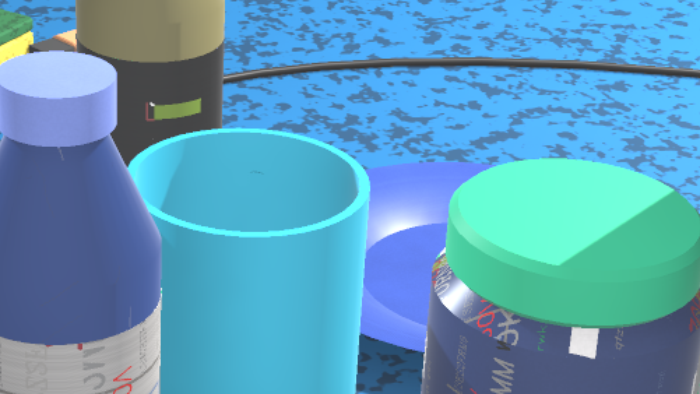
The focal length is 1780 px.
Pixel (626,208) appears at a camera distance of 0.419 meters.
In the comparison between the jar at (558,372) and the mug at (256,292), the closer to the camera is the jar.
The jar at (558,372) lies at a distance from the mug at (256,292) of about 0.137 meters.
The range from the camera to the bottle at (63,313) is 0.444 meters.
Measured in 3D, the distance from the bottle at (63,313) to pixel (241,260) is 0.077 meters.
